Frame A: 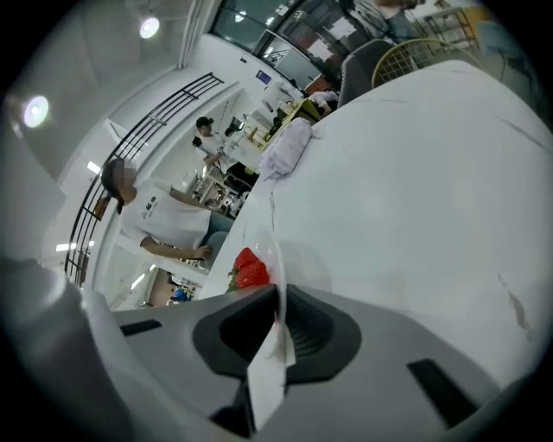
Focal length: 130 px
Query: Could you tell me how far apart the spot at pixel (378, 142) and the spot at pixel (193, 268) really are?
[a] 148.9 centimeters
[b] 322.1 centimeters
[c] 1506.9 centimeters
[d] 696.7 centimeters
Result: b
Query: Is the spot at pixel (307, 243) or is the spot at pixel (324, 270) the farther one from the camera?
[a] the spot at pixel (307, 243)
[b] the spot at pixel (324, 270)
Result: a
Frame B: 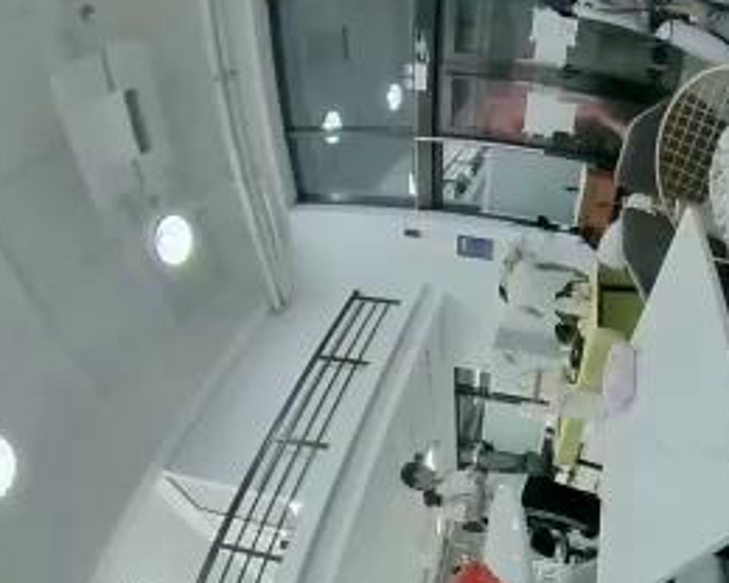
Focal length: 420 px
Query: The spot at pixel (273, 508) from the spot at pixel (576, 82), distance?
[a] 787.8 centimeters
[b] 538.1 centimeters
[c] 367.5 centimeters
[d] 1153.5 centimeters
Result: b
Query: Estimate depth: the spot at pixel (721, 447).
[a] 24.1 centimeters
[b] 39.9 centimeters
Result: b
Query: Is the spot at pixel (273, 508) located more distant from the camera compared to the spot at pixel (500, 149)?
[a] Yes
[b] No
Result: b
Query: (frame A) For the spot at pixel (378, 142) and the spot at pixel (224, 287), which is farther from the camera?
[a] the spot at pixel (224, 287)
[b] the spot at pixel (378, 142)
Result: a
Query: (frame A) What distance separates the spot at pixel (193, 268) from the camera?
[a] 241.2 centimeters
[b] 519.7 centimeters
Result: a
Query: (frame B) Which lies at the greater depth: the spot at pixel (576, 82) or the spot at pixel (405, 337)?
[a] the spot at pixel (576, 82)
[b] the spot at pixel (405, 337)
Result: b
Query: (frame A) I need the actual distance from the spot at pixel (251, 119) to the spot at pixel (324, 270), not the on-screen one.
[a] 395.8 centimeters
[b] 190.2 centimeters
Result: b
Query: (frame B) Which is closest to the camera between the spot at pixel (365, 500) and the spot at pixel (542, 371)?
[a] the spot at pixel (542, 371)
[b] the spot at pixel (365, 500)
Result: a
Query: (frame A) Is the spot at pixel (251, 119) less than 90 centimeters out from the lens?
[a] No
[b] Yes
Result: a
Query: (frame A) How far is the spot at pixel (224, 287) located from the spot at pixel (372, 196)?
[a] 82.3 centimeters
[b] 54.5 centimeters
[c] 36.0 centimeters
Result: c
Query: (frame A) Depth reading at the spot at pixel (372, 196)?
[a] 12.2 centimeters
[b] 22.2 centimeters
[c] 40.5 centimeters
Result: a
